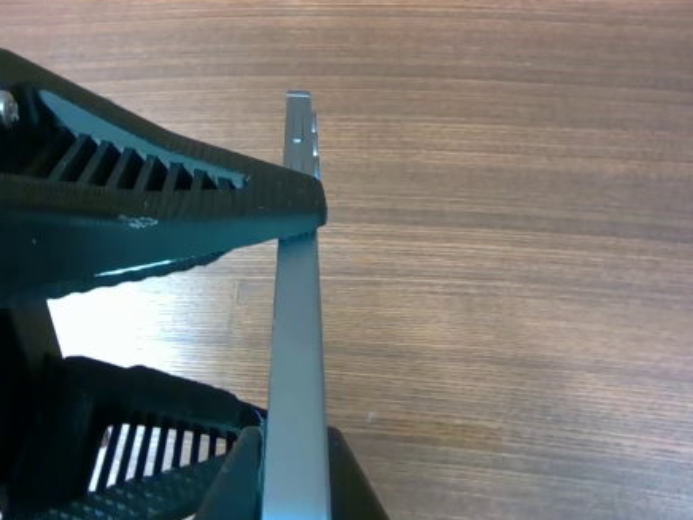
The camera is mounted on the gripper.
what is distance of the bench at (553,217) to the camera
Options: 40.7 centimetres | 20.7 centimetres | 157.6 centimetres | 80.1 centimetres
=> 40.7 centimetres
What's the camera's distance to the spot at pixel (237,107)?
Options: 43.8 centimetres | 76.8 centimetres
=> 43.8 centimetres
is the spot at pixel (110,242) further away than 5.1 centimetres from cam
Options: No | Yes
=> Yes
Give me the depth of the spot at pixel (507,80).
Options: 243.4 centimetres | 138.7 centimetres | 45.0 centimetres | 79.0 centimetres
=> 45.0 centimetres
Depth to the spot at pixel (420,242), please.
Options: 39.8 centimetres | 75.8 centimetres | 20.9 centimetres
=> 39.8 centimetres
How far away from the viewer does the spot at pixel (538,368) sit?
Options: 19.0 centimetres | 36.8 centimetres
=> 36.8 centimetres
